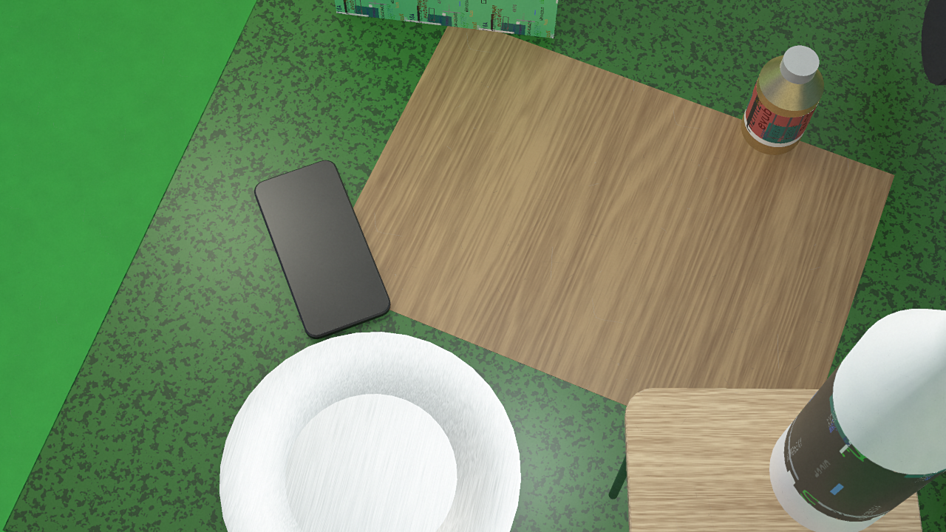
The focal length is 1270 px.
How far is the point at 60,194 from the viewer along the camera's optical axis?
2.122 m

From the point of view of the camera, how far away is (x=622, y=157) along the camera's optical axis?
1.157 metres

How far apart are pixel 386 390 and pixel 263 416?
10.3 cm

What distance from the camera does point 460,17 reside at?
3.926 ft

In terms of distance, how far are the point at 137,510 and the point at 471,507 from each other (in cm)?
26.9

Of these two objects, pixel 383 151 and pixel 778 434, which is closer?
pixel 778 434

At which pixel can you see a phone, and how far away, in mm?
[321, 249], 1110 mm

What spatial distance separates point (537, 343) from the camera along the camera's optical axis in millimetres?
1085

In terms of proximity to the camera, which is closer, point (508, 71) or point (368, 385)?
point (368, 385)

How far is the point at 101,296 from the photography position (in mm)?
2049

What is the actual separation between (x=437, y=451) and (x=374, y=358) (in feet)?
0.312

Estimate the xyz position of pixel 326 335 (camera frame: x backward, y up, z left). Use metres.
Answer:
(-1.081, -0.059, 0.125)

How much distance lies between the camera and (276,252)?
3.643ft

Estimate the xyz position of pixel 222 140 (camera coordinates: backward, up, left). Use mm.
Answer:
(-1162, 114, 229)

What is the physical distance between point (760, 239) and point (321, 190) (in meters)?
0.392

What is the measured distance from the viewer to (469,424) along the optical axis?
1046 mm

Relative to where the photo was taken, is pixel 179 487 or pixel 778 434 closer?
pixel 778 434

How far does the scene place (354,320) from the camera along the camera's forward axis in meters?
1.084
